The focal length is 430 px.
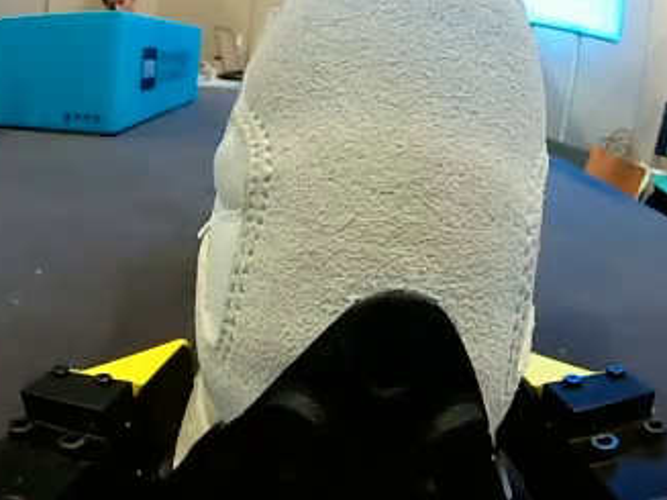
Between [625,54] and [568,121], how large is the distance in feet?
1.969

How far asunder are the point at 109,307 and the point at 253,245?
0.391 feet

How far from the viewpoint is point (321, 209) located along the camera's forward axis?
7.7 centimetres

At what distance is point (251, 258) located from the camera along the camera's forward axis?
0.079m

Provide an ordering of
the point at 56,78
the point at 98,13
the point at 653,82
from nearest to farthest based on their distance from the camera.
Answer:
1. the point at 98,13
2. the point at 56,78
3. the point at 653,82

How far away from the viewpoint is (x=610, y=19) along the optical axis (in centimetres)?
143.6

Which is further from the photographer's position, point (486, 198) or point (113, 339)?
point (113, 339)

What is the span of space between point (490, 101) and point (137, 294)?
16.2cm

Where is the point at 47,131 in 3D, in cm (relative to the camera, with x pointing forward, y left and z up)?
(41.8, 34.2, 12.7)

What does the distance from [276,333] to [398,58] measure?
0.056m

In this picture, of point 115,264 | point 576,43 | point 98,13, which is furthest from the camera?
point 576,43

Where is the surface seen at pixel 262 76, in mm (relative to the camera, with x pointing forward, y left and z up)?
(81, 15, 34)

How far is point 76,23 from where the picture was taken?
14.45 inches

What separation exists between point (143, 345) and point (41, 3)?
8.476ft

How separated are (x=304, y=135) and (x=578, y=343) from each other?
6.67 inches

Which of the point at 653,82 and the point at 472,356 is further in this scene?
the point at 653,82

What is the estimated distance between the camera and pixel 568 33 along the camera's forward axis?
1.696 meters

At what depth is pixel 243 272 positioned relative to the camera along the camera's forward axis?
0.080m

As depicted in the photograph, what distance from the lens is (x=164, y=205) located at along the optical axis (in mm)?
274

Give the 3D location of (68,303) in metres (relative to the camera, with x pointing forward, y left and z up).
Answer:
(0.159, 0.112, -0.026)

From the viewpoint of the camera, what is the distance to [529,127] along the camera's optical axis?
80 mm

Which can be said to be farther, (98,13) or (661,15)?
(661,15)

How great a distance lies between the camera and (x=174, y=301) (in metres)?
0.178
